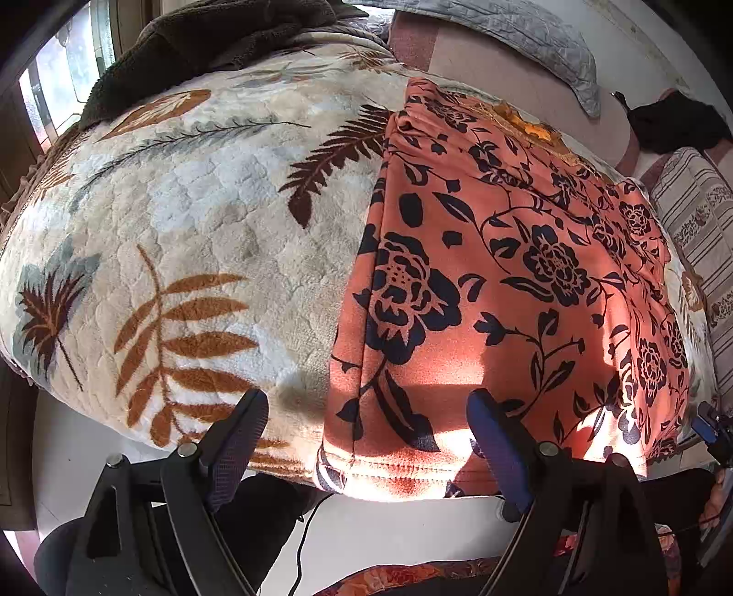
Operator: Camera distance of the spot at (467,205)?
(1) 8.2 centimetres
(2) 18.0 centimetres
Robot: (2) 18.0 centimetres
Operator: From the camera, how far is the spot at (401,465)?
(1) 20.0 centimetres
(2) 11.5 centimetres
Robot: (2) 11.5 centimetres
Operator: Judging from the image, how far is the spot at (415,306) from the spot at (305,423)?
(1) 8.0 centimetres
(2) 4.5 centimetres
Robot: (1) 8.0 centimetres
